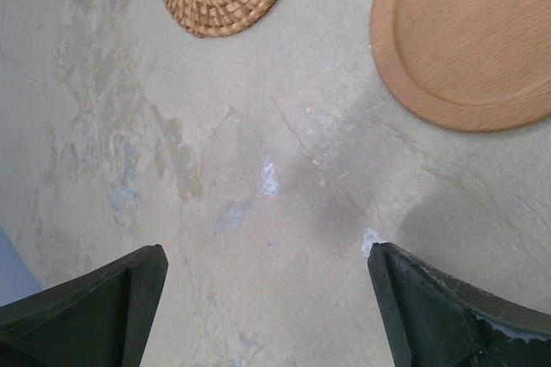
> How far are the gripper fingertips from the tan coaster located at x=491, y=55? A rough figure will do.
The fingertips are 12 cm from the tan coaster located at x=491, y=55.
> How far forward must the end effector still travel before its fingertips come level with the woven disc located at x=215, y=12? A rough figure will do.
13 cm along the approach axis.
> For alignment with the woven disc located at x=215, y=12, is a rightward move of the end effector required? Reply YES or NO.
NO
